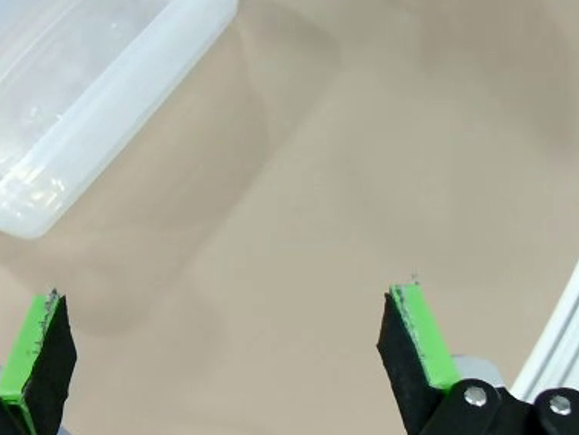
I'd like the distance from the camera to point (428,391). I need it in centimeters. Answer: 10.8cm
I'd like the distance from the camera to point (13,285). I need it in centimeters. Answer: 41.3cm
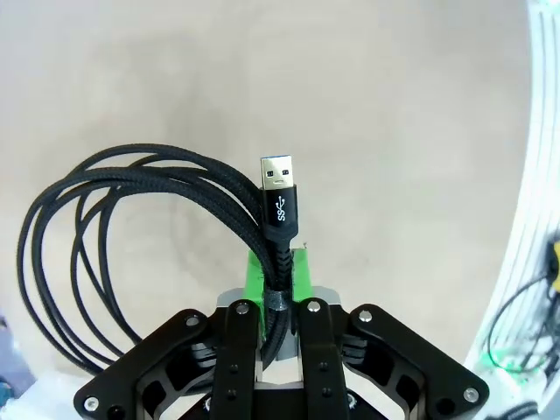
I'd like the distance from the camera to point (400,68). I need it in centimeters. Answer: 20.0cm
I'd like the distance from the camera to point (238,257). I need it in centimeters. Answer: 25.4cm
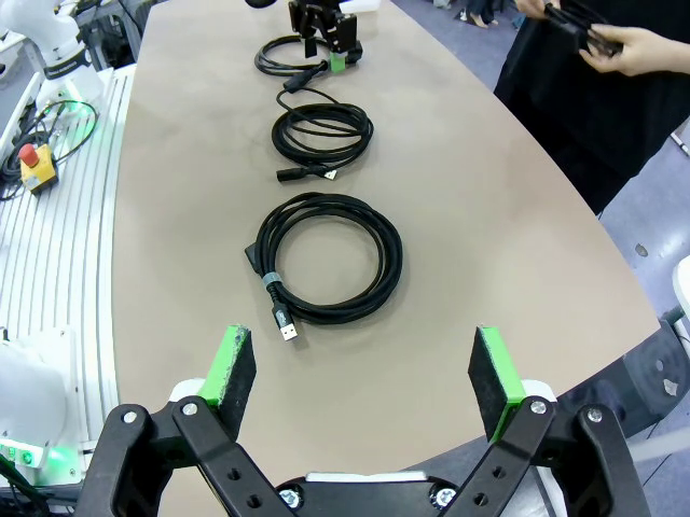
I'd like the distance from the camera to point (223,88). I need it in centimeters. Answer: 56.7cm
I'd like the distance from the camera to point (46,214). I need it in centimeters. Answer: 61.4cm
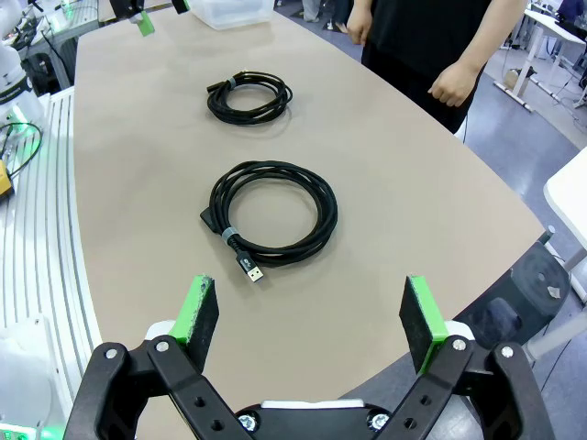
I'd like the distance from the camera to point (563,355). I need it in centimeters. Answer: 112.5cm
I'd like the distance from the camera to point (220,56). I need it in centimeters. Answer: 64.8cm
